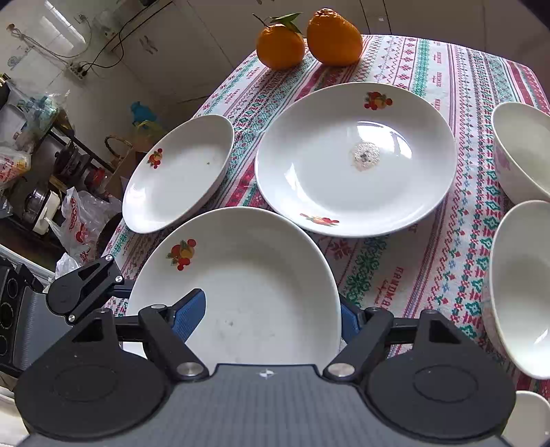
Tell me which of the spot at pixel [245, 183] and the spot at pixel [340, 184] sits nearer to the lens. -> The spot at pixel [340, 184]
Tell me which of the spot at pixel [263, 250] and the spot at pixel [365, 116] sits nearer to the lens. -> The spot at pixel [263, 250]
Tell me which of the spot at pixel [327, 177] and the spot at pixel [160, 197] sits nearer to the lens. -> The spot at pixel [327, 177]
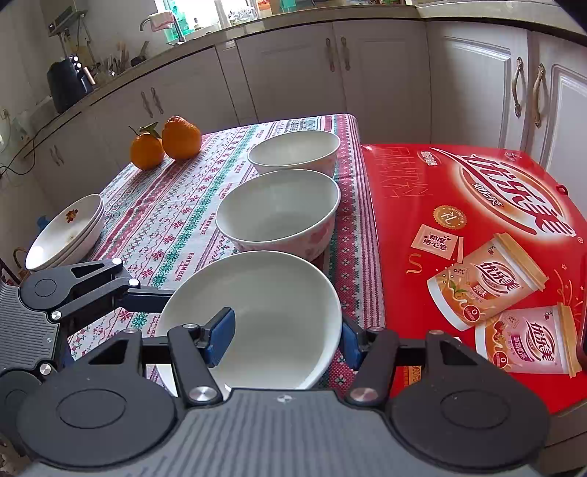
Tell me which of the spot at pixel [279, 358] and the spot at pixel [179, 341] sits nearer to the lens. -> The spot at pixel [179, 341]
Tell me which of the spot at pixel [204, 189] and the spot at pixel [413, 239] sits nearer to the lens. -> The spot at pixel [413, 239]
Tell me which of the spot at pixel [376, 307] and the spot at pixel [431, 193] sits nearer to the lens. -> The spot at pixel [376, 307]
